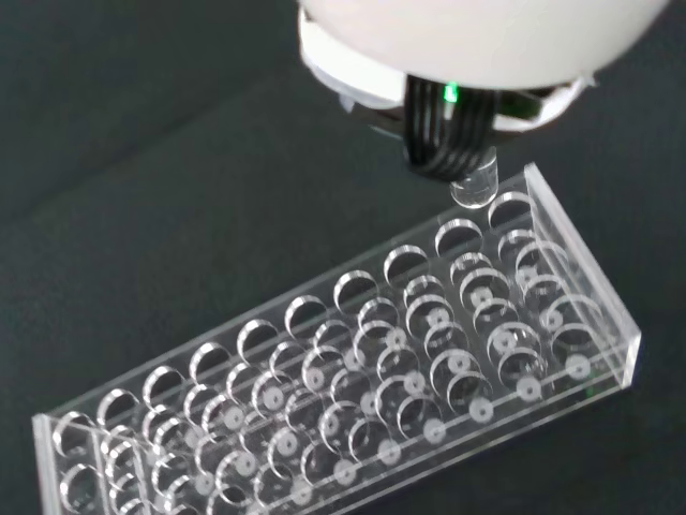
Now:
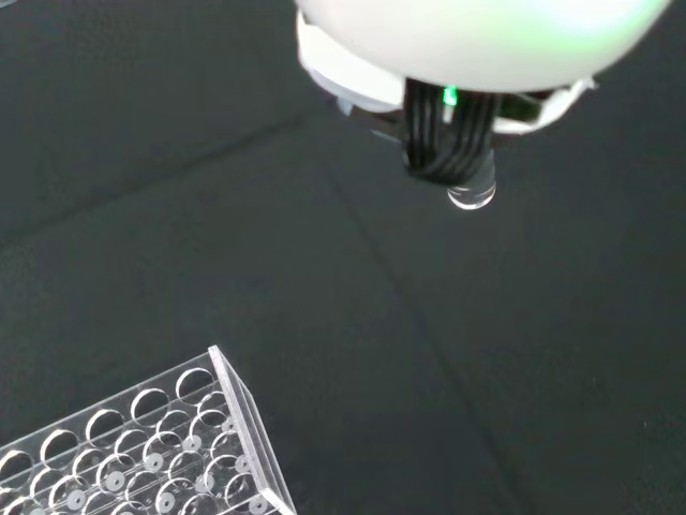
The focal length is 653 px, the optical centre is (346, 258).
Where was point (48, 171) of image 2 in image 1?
[275, 16]
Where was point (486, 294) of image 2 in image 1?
out of view
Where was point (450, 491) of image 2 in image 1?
out of view
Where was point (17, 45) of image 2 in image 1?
out of view
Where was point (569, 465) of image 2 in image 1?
out of view
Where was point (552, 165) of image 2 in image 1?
out of view
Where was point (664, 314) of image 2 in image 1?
out of view
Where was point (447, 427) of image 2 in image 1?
out of view
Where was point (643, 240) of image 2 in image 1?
out of view
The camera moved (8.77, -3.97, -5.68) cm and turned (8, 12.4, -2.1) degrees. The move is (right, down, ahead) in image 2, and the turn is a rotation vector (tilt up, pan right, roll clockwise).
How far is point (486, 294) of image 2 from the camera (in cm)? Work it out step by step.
In image 1: out of view, so can't triangulate
Depth by eye: about 41.9 cm
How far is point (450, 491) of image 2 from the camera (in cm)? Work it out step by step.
In image 1: out of view, so can't triangulate
Depth by eye: about 35.9 cm
